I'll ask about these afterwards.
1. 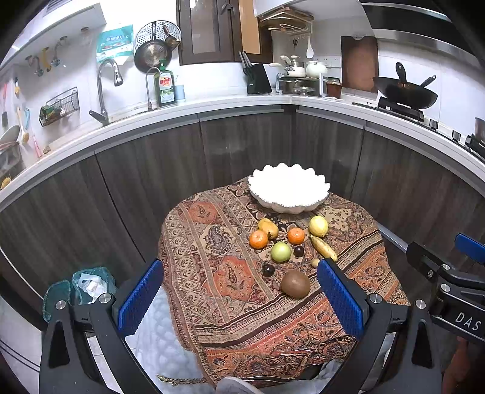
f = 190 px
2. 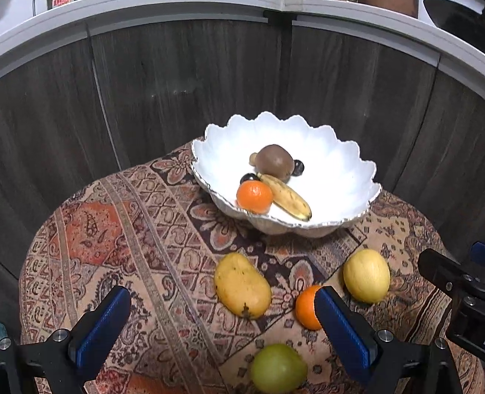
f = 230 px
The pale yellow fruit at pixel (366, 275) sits 0.205m from the camera.
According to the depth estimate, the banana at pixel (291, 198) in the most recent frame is 0.301m from the camera.
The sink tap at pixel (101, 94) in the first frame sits 0.670m from the camera.
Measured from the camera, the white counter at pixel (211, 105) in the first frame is 0.594m away.
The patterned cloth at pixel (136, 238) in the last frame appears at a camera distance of 0.273m.
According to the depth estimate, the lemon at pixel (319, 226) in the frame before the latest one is 0.467m from the camera.
